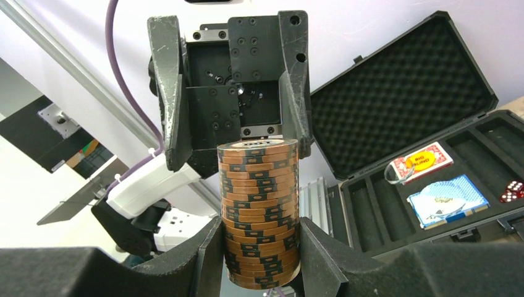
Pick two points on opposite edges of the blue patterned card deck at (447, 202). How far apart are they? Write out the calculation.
Actual size ≈ 6.5 cm
Edge pixels: (440, 181), (454, 220)
Size in the image = √((454 - 440)² + (220 - 181)²) = 41 px
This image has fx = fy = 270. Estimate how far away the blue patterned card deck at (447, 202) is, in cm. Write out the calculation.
Depth = focal length × actual size / size in the image = 270 × 6.5 / 41 = 42.8 cm
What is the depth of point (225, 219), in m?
0.12
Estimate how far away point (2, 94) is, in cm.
210.2
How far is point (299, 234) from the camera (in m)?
0.12
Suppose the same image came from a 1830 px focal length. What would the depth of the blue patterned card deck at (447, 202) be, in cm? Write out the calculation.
Depth = focal length × actual size / size in the image = 1830 × 6.5 / 41 = 290.1 cm
